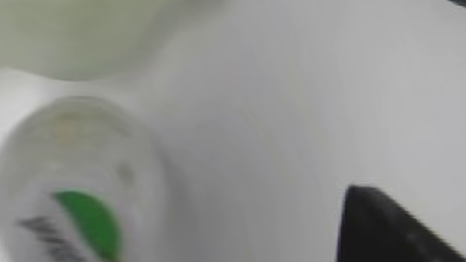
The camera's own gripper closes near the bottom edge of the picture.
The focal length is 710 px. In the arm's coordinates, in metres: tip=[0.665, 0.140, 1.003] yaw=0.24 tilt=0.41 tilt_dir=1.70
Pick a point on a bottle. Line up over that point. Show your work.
Bottle: at (79, 184)
Where the gripper would land: (147, 197)
Error right in the image ≈ -0.017 m
Error up in the image ≈ 0.004 m
Image right, in the arm's axes = (cos(yaw), sin(yaw)) = (cos(0.24), sin(0.24)) = (0.971, 0.238)
Image up, in the arm's axes = (-sin(yaw), cos(yaw)) = (-0.238, 0.971)
Move = error right * image right + error up * image up = -0.017 * (0.971, 0.238) + 0.004 * (-0.238, 0.971) = (-0.017, 0.000) m
New position = tip + move = (0.665, 0.140) + (-0.017, 0.000) = (0.648, 0.140) m
Distance to move = sqrt((-0.017)^2 + 0.000^2) = 0.017 m
Already lined up (within 0.02 m)? 0.017 < 0.02, so yes
